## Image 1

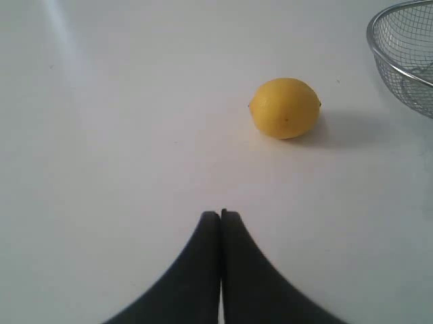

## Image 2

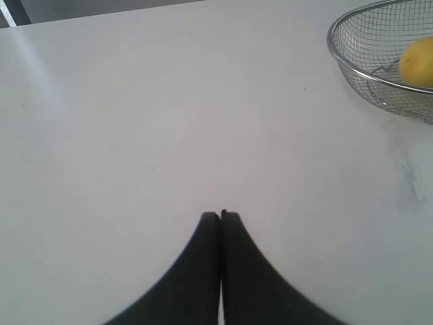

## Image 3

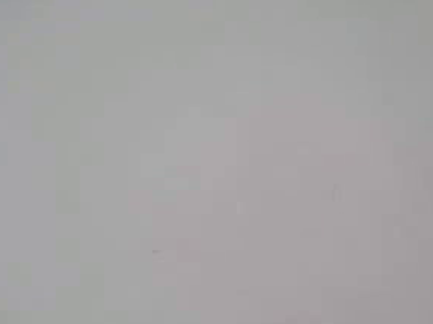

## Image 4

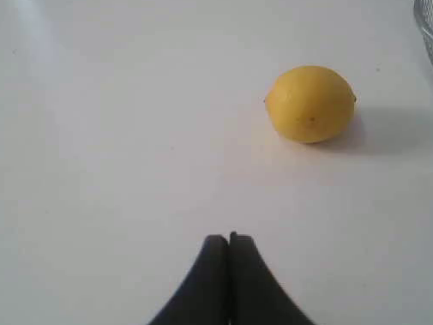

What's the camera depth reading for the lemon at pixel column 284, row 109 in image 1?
281 mm
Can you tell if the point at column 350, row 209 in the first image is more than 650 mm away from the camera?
no
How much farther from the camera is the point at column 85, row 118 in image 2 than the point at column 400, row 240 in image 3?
92 mm
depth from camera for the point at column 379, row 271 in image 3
297 mm
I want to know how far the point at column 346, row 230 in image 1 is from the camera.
246 mm
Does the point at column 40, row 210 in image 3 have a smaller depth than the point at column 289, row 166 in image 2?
no
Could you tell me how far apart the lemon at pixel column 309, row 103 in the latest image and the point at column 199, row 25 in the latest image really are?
227 mm
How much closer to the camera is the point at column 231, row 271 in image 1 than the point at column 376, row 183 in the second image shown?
206 mm
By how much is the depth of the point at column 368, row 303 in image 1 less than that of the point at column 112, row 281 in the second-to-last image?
111 mm
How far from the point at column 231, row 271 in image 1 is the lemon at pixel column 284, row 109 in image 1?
217 mm
